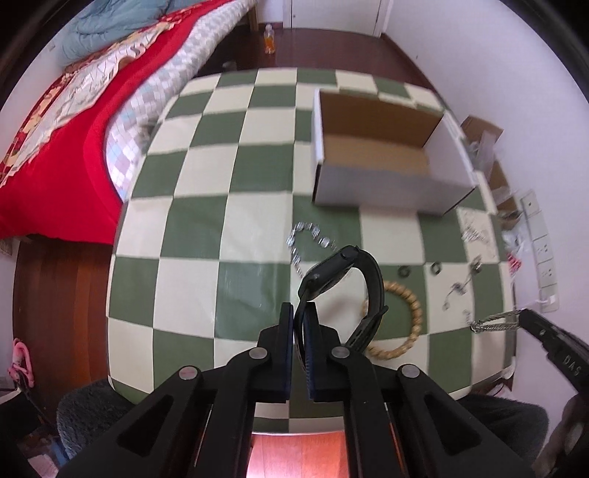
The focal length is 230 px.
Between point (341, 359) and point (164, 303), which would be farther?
point (164, 303)

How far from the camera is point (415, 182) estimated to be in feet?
0.638

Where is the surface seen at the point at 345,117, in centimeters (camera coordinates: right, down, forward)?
(6.4, -17.1, 25.2)

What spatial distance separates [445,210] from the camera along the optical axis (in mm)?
241

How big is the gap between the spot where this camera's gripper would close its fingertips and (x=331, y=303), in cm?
9.6

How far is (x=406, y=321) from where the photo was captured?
211 millimetres

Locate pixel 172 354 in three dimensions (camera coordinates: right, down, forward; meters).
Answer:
(-0.131, 0.112, 0.194)

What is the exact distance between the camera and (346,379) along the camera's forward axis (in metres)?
0.065

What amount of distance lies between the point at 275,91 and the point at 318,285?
0.357 m

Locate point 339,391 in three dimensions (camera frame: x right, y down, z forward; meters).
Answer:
(0.014, 0.046, 0.061)

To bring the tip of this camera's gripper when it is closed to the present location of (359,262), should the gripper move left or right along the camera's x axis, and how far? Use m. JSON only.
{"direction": "right", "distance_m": 0.036}

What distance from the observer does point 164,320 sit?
0.674 ft

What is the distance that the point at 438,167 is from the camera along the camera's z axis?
9.94 inches

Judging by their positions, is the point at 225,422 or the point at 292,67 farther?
the point at 292,67

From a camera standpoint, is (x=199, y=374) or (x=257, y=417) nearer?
(x=199, y=374)

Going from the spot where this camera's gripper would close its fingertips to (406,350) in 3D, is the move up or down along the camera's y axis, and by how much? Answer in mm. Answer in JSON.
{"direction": "down", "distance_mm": 71}

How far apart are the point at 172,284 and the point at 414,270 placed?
0.880ft

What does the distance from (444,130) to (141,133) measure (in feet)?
1.604

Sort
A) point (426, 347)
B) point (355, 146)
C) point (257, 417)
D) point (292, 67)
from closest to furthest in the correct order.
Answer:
point (257, 417)
point (426, 347)
point (355, 146)
point (292, 67)

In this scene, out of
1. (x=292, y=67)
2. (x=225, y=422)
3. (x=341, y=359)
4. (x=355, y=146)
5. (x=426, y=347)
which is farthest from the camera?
(x=292, y=67)

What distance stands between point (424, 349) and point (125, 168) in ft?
1.693

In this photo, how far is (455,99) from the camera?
2.632ft

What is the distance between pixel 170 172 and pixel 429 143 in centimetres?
37.1

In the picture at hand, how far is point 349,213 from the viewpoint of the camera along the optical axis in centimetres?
24.7

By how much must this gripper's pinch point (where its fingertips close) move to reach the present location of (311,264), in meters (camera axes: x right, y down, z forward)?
(0.016, -0.019, 0.098)

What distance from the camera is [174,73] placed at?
0.365 m

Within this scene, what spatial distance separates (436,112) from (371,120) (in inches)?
8.71
